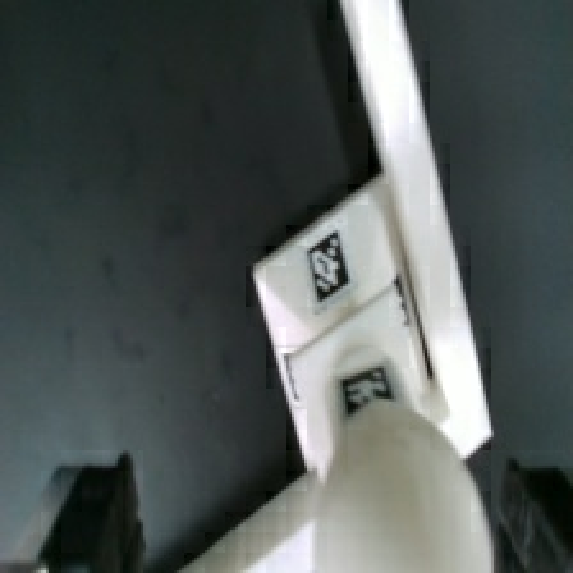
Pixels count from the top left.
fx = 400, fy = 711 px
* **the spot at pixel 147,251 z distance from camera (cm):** 24.6
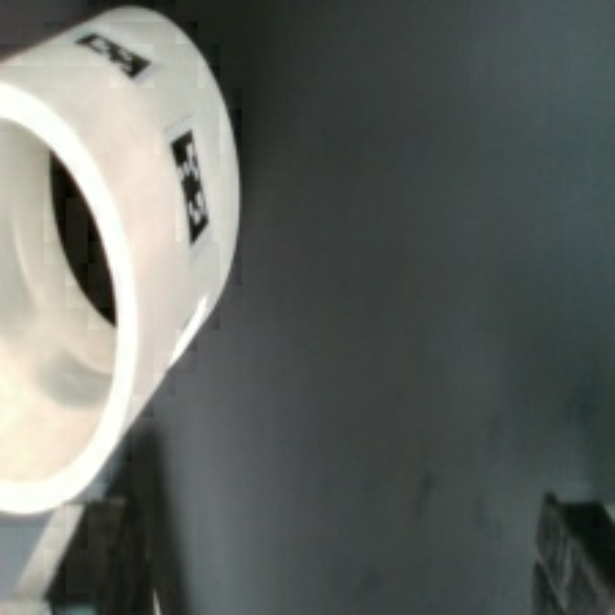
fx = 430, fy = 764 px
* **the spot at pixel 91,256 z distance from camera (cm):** 19.7
